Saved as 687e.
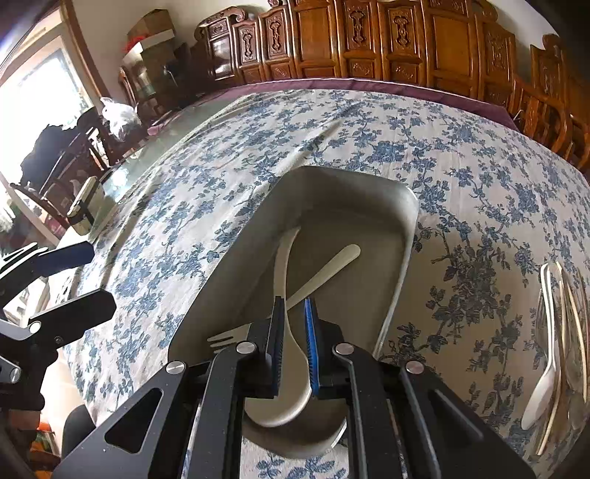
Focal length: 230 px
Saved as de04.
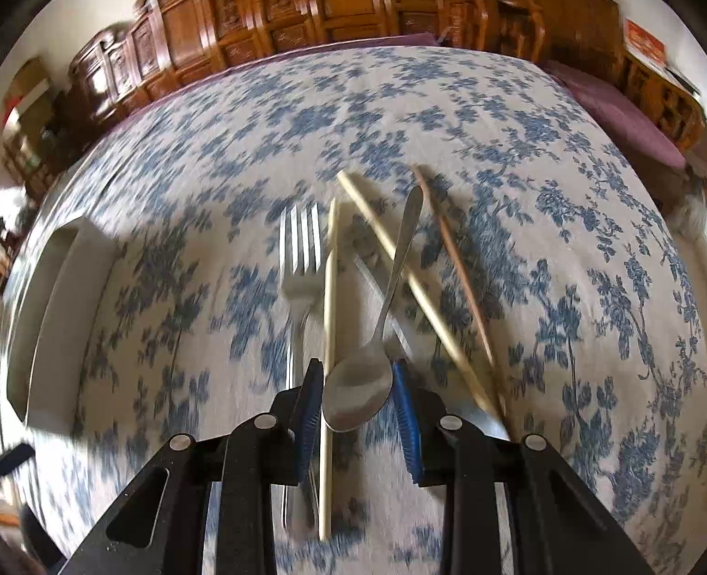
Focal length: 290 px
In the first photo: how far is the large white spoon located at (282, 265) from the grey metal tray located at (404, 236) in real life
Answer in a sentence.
A straight line from the grey metal tray located at (404, 236) to the large white spoon located at (282, 265) would be 11.7 centimeters long.

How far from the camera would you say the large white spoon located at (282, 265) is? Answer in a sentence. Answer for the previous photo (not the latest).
The depth at the large white spoon located at (282, 265) is 20.1 centimeters.

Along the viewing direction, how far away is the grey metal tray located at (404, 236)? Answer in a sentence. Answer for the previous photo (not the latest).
The distance between the lens and the grey metal tray located at (404, 236) is 19.6 centimeters.

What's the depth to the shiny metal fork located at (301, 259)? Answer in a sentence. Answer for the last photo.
The z-distance from the camera to the shiny metal fork located at (301, 259) is 16.7 centimeters.

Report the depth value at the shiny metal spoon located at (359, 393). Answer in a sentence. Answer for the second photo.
The shiny metal spoon located at (359, 393) lies at roughly 12.3 centimeters from the camera.

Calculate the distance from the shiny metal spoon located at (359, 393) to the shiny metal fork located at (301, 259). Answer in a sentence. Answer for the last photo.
The distance of the shiny metal spoon located at (359, 393) from the shiny metal fork located at (301, 259) is about 8.5 centimeters.

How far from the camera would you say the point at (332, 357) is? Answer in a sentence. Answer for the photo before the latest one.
Seen from the camera, the point at (332, 357) lies at a depth of 7.7 centimeters.

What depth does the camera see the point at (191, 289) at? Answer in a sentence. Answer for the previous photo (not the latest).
The distance between the lens and the point at (191, 289) is 21.8 centimeters.

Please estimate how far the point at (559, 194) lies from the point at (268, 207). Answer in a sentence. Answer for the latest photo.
The actual distance between the point at (559, 194) and the point at (268, 207) is close to 21.8 centimeters.

